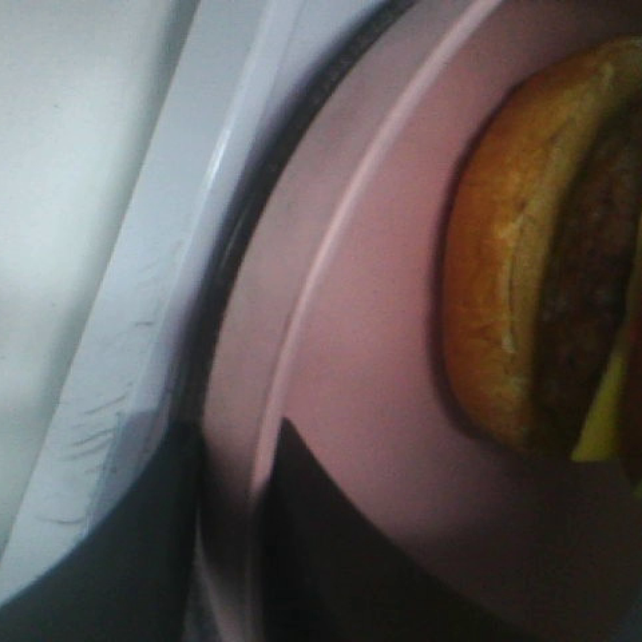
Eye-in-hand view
how much sideways and how much vertical for the gripper to target the burger at x=503, y=296
=> Move 2.4 in right and 0.8 in up to align with the burger at x=503, y=296.
